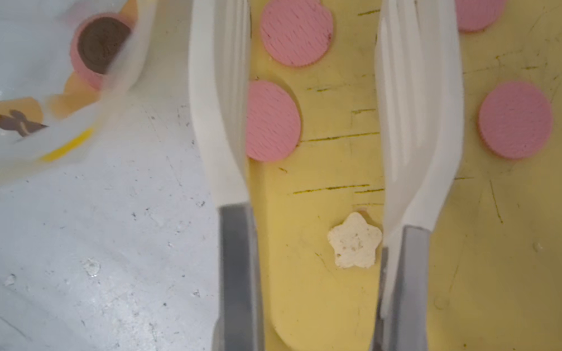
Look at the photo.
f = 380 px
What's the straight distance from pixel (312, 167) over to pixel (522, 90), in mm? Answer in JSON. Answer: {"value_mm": 130}
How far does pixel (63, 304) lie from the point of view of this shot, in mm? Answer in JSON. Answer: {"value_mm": 227}
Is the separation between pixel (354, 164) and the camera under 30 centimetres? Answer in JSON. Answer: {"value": true}
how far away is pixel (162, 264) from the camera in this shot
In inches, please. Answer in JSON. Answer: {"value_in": 8.9}
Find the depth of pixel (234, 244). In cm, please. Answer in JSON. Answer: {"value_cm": 7.2}
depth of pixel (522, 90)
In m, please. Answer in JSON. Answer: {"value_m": 0.215}
